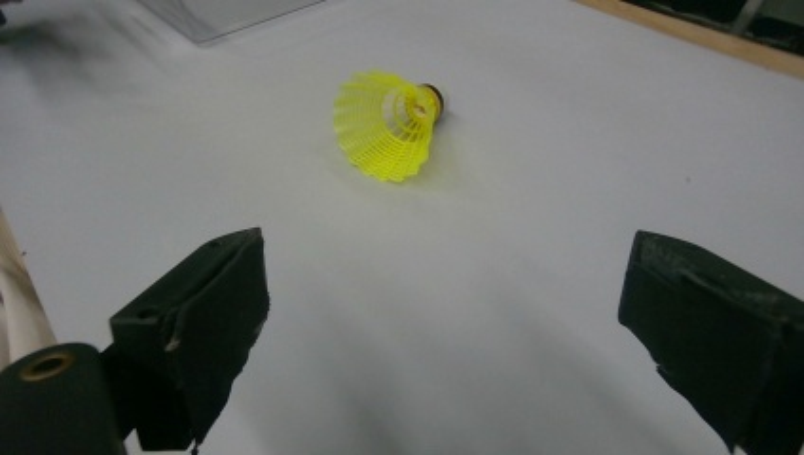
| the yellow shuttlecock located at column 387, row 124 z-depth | 0.264 meters |
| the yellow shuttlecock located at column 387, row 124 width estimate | 0.061 meters |
